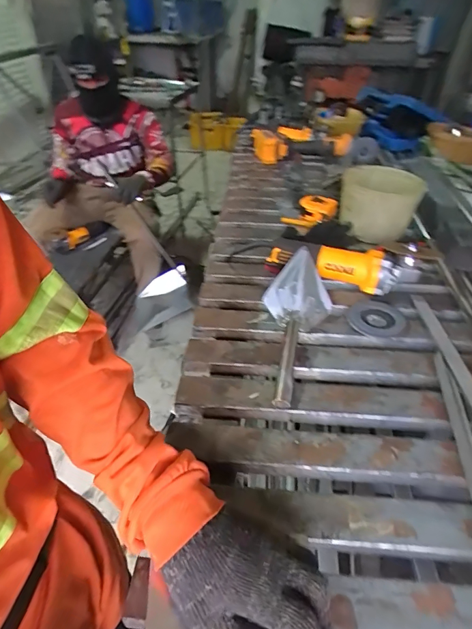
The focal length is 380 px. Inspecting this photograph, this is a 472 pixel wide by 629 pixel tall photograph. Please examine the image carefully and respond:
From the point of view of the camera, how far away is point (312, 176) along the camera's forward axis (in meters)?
1.178

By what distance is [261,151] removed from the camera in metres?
1.238

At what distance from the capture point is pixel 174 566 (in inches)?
12.09

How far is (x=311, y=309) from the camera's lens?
632 mm

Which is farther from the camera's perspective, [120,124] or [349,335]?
[120,124]

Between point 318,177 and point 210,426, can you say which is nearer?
point 210,426

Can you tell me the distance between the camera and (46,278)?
32.9 cm

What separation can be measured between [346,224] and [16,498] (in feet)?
2.487

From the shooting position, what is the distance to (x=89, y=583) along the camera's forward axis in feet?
1.381

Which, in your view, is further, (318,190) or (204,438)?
(318,190)

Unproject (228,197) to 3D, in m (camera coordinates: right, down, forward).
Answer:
(-0.022, -0.327, 1.073)

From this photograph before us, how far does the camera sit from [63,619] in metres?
0.376

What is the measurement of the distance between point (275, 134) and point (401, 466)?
1107 millimetres

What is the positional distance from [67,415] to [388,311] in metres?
0.526

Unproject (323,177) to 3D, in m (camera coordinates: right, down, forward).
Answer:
(0.255, -0.398, 1.117)

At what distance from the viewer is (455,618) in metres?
0.331

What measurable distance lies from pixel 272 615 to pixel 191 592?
63mm

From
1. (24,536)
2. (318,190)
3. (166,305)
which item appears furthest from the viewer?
(166,305)

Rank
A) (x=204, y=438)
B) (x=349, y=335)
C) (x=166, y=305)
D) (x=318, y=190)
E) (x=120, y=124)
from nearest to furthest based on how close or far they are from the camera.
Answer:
1. (x=204, y=438)
2. (x=349, y=335)
3. (x=318, y=190)
4. (x=120, y=124)
5. (x=166, y=305)

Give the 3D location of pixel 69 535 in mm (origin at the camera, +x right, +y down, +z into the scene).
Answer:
(-171, 228, 396)

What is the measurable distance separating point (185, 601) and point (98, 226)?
1.811 meters

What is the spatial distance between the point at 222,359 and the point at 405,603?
345 millimetres

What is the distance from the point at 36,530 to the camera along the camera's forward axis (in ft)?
1.002
